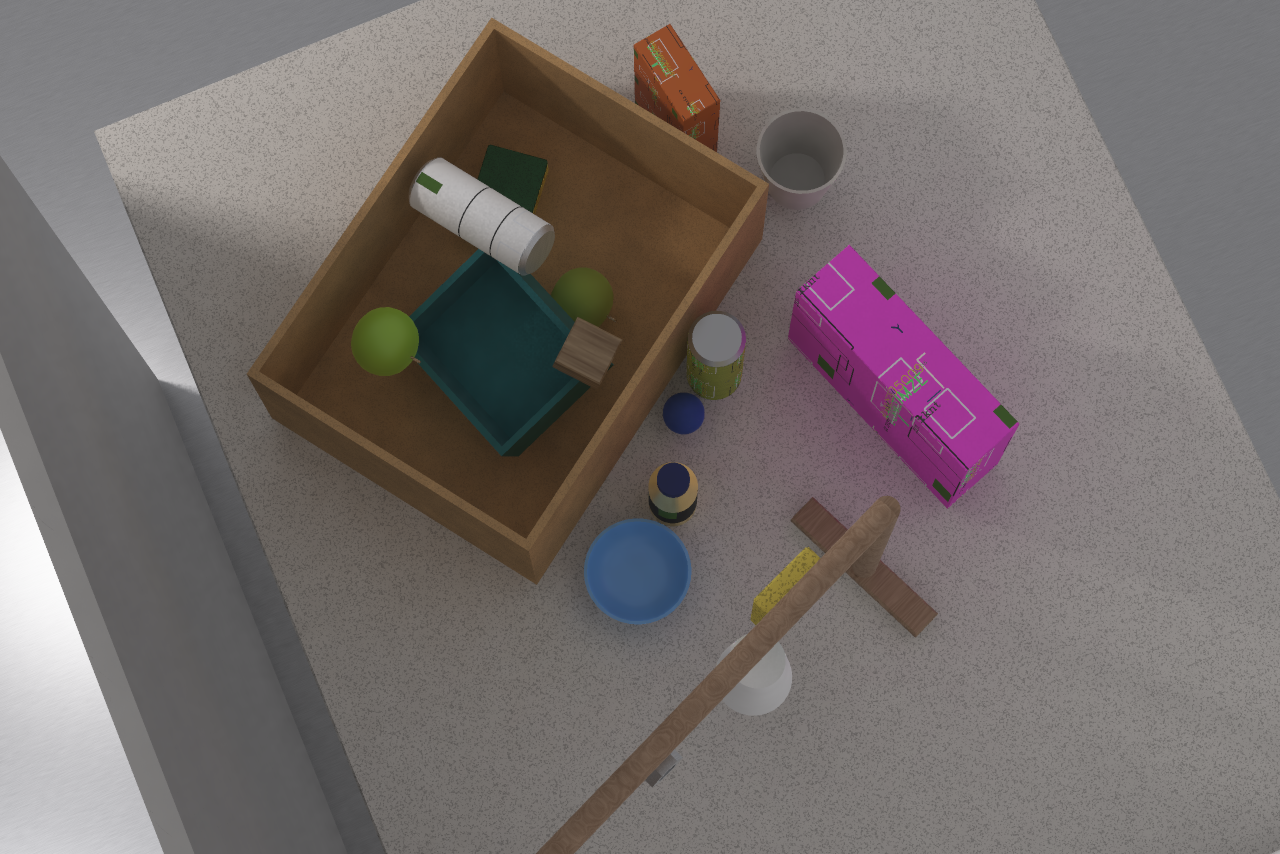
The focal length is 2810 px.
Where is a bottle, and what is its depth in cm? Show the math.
Pixel: (673, 494)
Edge pixels: (648, 494), (697, 494)
Size in pixels = 697 - 648 = 49 px
Actual size ≈ 4.5 cm
Distance from the camera = focal length * actual size / size in pixels = 2810 * 4.5 / 49 = 258.1 cm
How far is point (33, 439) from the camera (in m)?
2.072
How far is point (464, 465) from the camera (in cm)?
265.5
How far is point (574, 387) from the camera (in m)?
2.572
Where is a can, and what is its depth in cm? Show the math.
Pixel: (481, 216)
Edge pixels: (415, 175), (547, 256)
Size in pixels = sqrt((547 - 415)^2 + (256 - 175)^2) = 155 px
Actual size ≈ 14.2 cm
Distance from the camera = focal length * actual size / size in pixels = 2810 * 14.2 / 155 = 257.4 cm
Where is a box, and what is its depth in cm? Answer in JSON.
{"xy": [675, 87], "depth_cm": 256.2}
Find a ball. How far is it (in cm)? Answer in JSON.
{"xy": [683, 413], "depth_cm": 262.7}
